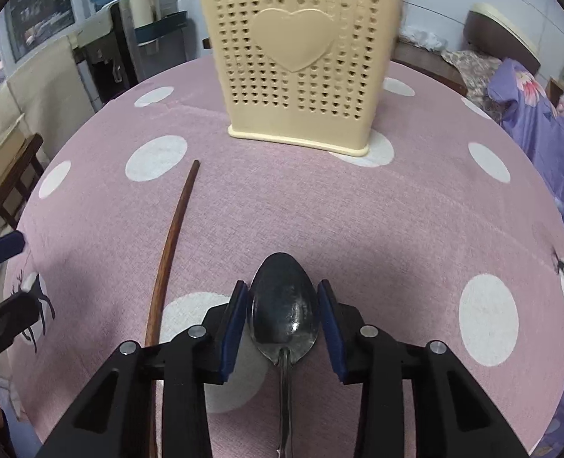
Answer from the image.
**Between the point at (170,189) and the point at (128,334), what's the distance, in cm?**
It comes to 11.8 centimetres.

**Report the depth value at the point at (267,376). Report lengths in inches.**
About 4.1 inches from the camera.

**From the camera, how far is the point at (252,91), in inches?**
About 6.6 inches from the camera.

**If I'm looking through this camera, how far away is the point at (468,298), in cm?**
Maybe 12.0 centimetres.

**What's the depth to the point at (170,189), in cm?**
I'd estimate 17.9 centimetres.

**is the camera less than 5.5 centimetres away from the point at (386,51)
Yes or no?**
no

